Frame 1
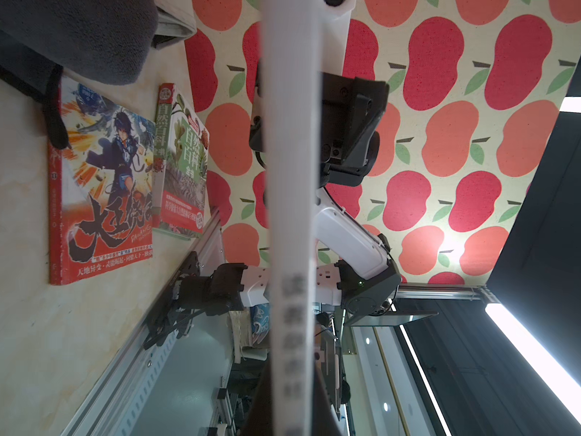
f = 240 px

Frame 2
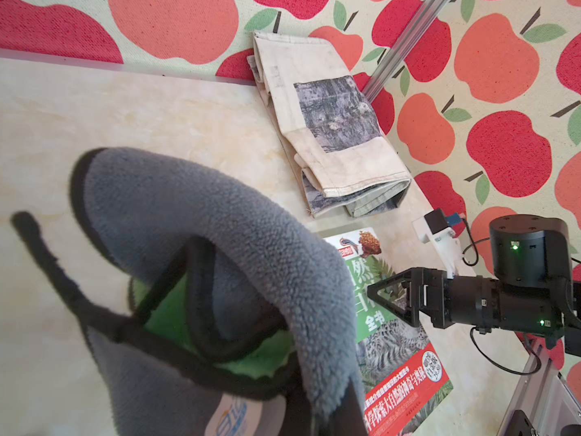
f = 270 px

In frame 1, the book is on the left.
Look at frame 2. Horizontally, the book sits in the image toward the right.
